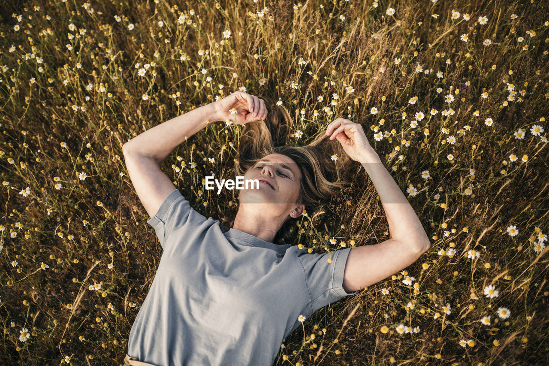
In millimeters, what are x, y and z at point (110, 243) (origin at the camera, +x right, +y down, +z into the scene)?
(-1680, 621, 3361)

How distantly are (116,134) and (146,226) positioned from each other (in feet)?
3.08

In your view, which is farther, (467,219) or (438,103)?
(438,103)

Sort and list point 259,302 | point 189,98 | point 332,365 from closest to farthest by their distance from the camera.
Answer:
1. point 259,302
2. point 332,365
3. point 189,98

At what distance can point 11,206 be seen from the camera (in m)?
3.60

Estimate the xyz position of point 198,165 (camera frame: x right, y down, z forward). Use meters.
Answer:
(-0.81, -0.18, 3.50)

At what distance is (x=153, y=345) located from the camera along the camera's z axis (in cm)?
238

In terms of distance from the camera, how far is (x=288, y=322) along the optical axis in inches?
92.4

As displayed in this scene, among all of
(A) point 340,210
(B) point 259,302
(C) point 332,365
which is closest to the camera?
(B) point 259,302

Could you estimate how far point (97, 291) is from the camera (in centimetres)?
303

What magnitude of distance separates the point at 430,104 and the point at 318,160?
58.5 inches

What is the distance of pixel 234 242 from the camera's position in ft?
8.47

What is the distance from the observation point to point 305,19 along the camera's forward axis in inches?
154

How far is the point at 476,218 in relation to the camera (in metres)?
2.73

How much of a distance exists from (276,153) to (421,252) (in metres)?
1.53

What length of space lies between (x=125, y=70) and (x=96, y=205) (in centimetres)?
177

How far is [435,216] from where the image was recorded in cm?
312

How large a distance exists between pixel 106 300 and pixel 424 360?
111 inches

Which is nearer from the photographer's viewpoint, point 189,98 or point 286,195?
point 286,195

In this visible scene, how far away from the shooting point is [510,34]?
140 inches

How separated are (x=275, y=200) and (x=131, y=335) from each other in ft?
4.91

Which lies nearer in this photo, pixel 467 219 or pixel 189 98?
pixel 467 219

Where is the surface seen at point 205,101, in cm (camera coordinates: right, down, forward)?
(-79, -93, 376)
